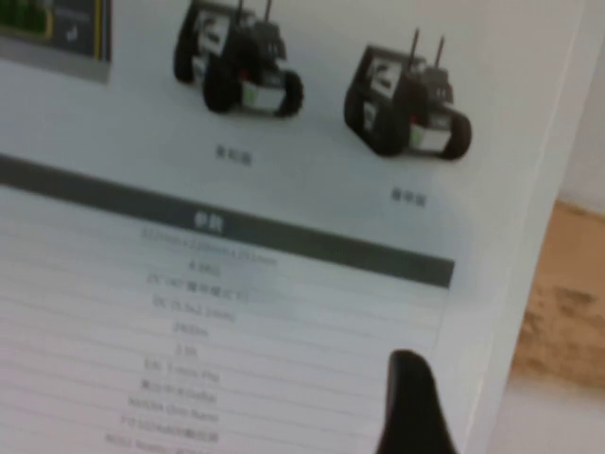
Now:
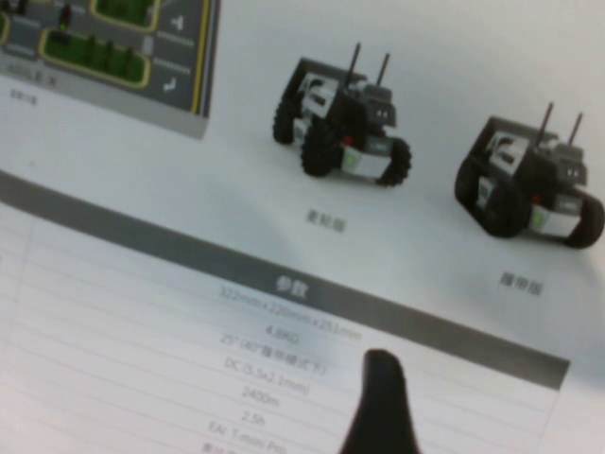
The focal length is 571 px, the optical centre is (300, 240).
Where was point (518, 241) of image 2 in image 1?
[402, 159]
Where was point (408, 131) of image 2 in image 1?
[298, 63]
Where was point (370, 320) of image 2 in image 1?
[282, 243]
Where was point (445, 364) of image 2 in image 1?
[352, 275]
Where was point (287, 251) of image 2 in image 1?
[199, 186]
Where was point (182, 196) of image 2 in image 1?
[91, 143]
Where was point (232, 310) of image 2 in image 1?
[151, 248]
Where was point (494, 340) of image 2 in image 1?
[392, 249]
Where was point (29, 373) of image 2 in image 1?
out of view
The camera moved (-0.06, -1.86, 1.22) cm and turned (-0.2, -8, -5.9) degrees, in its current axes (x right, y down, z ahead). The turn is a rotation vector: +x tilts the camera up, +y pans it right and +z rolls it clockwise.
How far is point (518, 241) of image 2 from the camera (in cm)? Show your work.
In image 1: (402, 159)
Lens distortion: small
With the camera's turn undone = (402, 159) rotated by (0.2, 8, 5.9) degrees = (495, 169)
Shift in y = 169 − 241 = -72 px
Pixels from centre = 169 − 240 = -71 px
Depth = (focal length × move down − pixels from centre × move ahead) / shift = (571 × (-1.86) − (-71) × 1.22) / (-72) = (-1062.06 − (-86.62)) / (-72) = -975.44 / (-72) = 13.5 cm
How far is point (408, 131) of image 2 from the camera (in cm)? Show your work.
In image 1: (298, 63)
Lens distortion: small
With the camera's turn undone = (298, 63) rotated by (0.2, 8, 5.9) degrees = (397, 64)
Shift in y = 64 − 131 = -67 px
Pixels from centre = 64 − 240 = -176 px
Depth = (focal length × move down − pixels from centre × move ahead) / shift = (571 × (-1.86) − (-176) × 1.22) / (-67) = (-1062.06 − (-214.72)) / (-67) = -847.34 / (-67) = 12.6 cm
